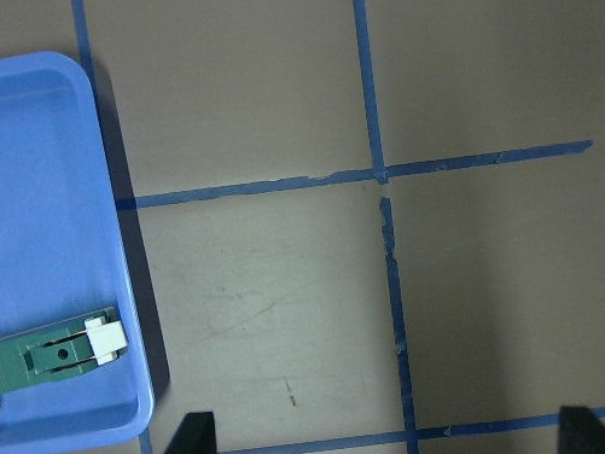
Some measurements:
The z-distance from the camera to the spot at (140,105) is 49.4 cm.
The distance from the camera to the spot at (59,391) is 52.1 cm.
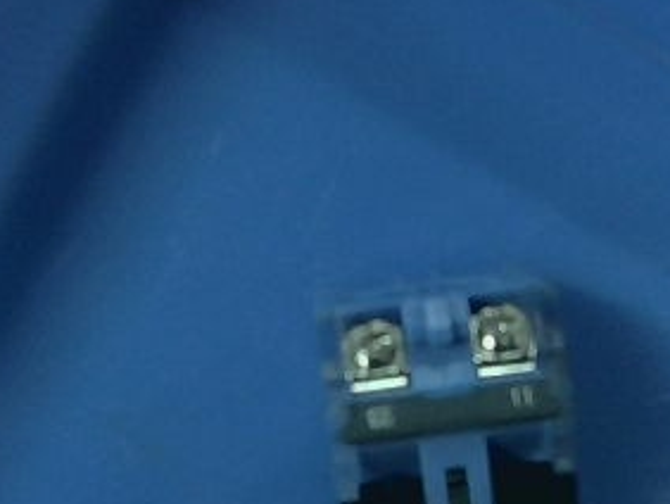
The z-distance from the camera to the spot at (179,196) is 16.6 cm.
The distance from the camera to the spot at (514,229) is 16.8 cm.
